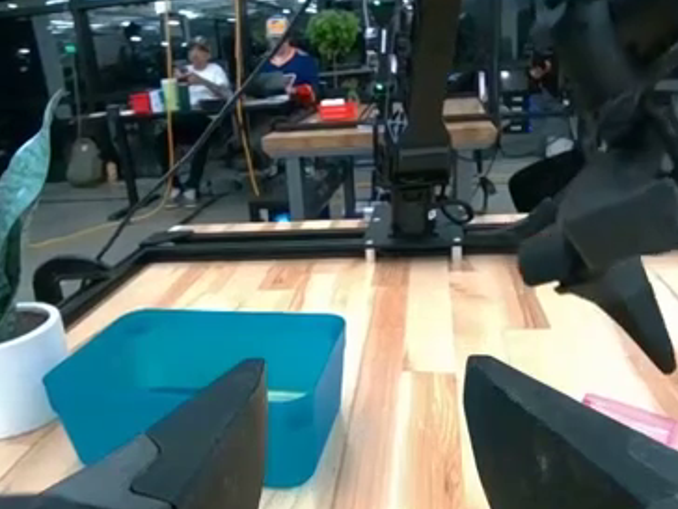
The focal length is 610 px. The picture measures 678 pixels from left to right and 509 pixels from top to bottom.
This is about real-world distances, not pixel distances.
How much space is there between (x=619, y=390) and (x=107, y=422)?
364 millimetres

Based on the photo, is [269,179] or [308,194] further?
[269,179]

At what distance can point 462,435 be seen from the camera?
409mm

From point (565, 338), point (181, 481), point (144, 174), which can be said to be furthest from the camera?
point (144, 174)

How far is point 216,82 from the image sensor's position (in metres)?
3.808

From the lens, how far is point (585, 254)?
28.7cm

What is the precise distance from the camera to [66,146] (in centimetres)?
439.9

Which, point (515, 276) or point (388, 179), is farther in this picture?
point (388, 179)

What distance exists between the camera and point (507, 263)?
0.733 metres

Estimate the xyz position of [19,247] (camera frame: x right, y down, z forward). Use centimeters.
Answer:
(-23.9, -0.5, 44.1)

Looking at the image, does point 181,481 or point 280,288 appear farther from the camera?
point 280,288

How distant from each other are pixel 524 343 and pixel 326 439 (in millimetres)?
215

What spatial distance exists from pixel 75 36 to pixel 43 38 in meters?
0.231

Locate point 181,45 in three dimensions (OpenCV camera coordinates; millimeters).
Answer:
(-1123, -1479, 4301)

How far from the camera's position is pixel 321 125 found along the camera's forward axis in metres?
2.034

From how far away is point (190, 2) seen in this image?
4.234 m

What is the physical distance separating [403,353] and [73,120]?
4.409 m

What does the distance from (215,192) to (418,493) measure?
13.001 ft

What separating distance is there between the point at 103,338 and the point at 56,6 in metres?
4.527

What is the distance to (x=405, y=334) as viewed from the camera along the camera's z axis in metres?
0.563

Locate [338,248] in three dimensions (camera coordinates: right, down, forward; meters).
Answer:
(-0.002, -0.007, 0.796)

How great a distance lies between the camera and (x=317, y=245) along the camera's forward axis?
809mm

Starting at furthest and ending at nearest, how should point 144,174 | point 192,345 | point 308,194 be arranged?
point 144,174, point 308,194, point 192,345
